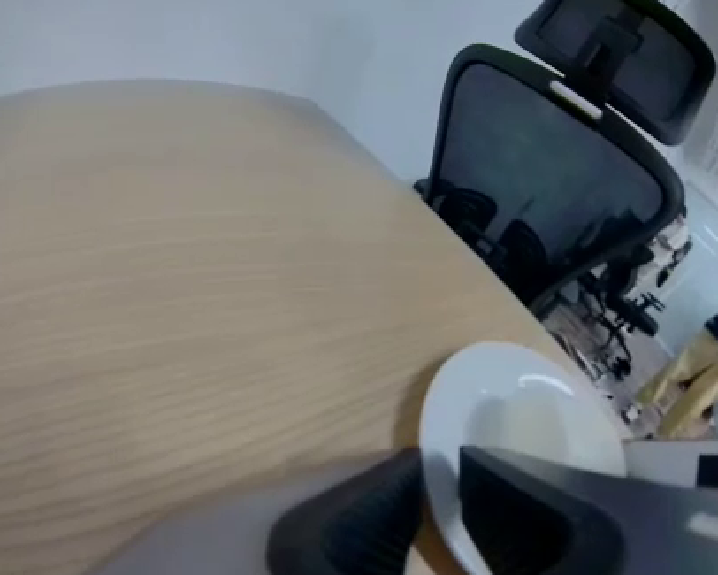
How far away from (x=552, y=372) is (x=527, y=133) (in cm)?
45.4

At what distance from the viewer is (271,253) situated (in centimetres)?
17.4

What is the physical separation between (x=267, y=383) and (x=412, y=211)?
241 mm

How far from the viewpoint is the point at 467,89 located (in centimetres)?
43.3

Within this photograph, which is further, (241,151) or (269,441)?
(241,151)

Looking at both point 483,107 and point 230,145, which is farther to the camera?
point 483,107

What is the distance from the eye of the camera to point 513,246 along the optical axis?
51.6cm

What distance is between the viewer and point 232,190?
21.6cm

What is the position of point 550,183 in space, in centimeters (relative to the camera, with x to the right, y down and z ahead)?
(34.2, -20.8, 40.2)

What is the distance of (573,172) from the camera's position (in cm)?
36.0

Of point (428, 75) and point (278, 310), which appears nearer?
point (278, 310)

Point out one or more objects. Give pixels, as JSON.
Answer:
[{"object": "round white ceramic plate", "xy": [522, 402]}]

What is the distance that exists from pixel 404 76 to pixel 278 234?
28.23 inches

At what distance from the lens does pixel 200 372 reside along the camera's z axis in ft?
0.356

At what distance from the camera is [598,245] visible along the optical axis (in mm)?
372

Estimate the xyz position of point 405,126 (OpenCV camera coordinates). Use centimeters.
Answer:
(12.0, -48.7, 74.7)

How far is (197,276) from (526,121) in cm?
53.3

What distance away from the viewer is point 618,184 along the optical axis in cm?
30.6
